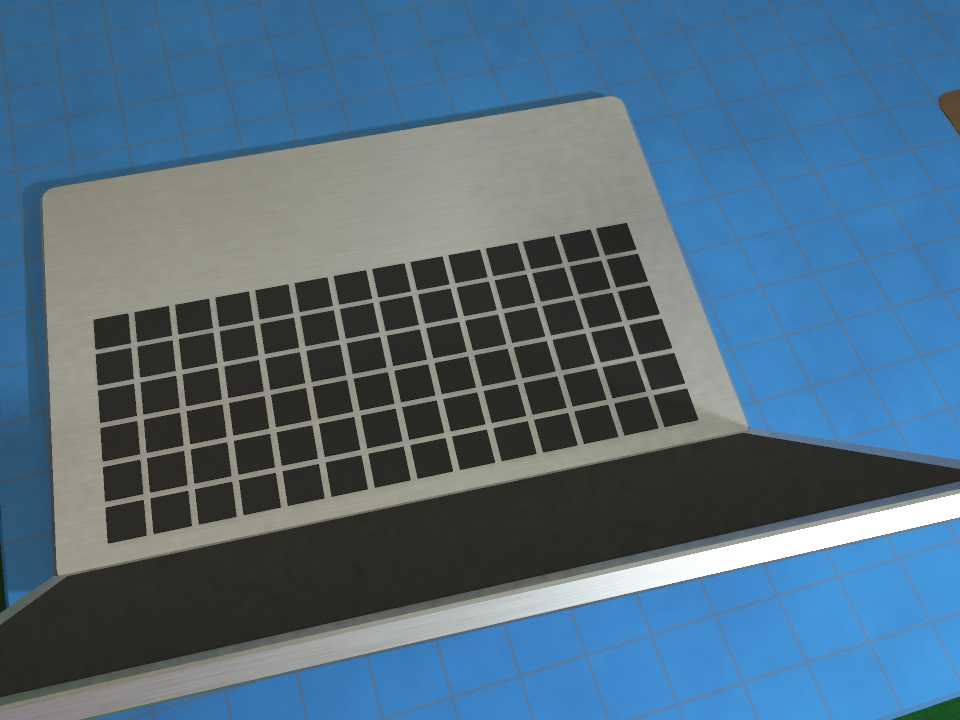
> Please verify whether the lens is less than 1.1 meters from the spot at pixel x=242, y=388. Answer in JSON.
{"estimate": true}
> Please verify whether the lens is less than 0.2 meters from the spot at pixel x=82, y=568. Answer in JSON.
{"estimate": false}
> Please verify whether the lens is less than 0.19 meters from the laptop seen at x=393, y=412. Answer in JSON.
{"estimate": false}
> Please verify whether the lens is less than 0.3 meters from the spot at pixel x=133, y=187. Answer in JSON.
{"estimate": false}
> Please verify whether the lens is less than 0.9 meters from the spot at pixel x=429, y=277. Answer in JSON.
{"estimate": true}
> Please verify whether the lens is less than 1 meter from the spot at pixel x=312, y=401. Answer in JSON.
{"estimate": true}
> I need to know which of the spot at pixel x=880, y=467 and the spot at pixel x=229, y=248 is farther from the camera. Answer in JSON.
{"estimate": "spot at pixel x=229, y=248"}
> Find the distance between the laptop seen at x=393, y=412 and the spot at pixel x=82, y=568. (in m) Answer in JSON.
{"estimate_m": 0.146}
